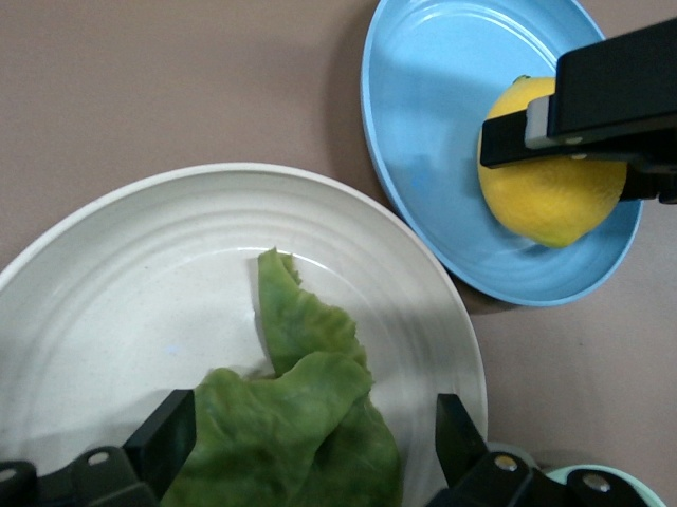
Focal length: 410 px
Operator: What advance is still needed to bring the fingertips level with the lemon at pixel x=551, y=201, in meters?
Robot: 0.026 m
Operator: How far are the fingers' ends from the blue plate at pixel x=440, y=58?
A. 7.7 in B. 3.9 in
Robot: A. 7.7 in
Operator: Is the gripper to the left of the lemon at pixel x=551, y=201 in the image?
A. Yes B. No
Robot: A. Yes
